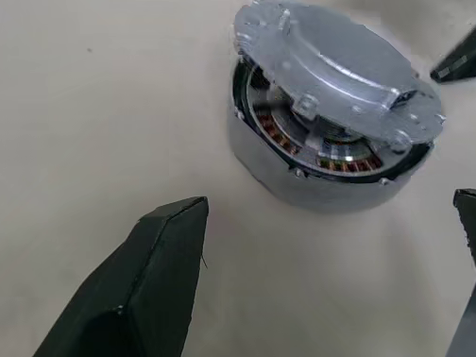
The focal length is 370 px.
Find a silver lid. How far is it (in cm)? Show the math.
Location: (341, 75)
Edges: (235, 31), (441, 113)
Size in the image = √((441 - 235)² + (113 - 31)²) = 222 px
True size ≈ 7.9 cm
Distance = focal length × true size / size in the image = 370 × 7.9 / 222 = 13.2 cm
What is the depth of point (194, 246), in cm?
9.2
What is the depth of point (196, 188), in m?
0.14
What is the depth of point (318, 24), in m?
0.14
